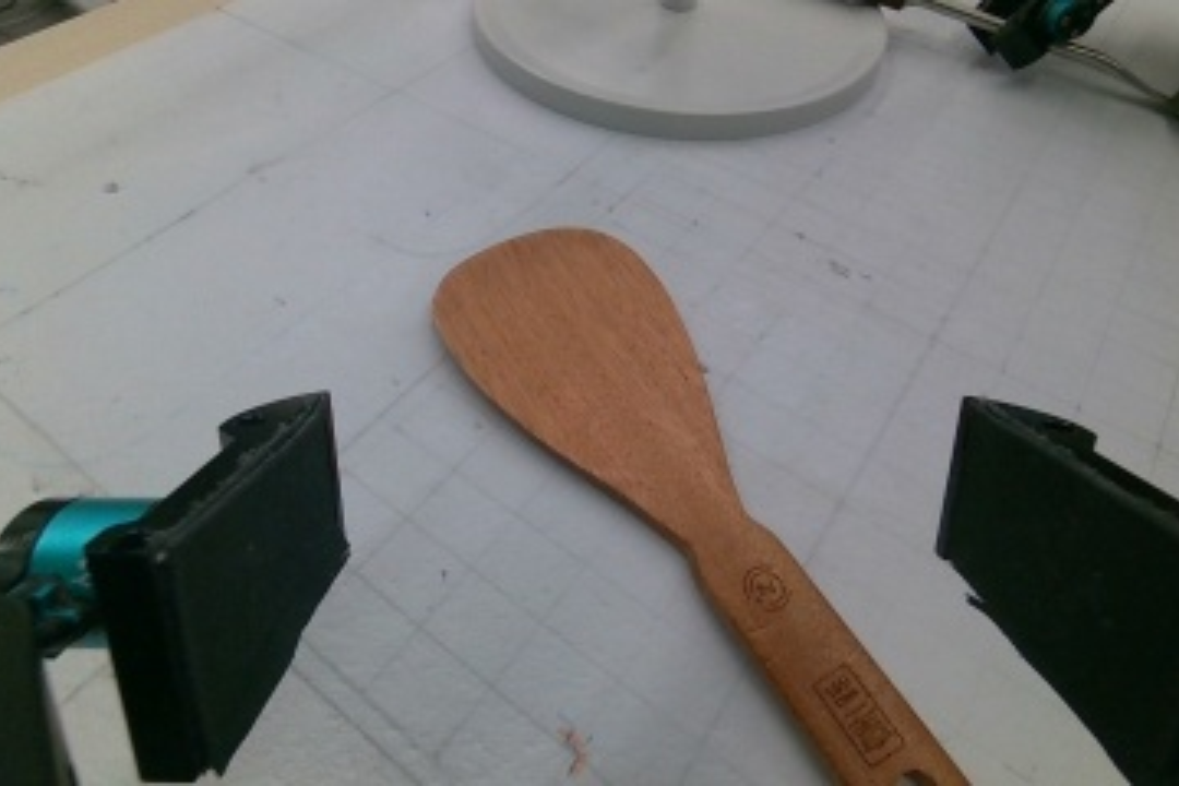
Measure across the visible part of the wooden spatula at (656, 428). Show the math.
True size: about 18.0 cm
Edges: (490, 249), (899, 691)
Size in pixels = sqrt((899 - 490)^2 + (691 - 249)^2) = 602 px
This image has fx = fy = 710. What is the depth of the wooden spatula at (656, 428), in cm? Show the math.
Depth = focal length * true size / size in pixels = 710 * 18.0 / 602 = 21.2 cm
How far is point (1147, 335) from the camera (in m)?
0.25
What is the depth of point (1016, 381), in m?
0.23
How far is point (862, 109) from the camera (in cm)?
32.7
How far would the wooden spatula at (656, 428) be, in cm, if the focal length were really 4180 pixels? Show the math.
Depth = focal length * true size / size in pixels = 4180 * 18.0 / 602 = 125.0 cm
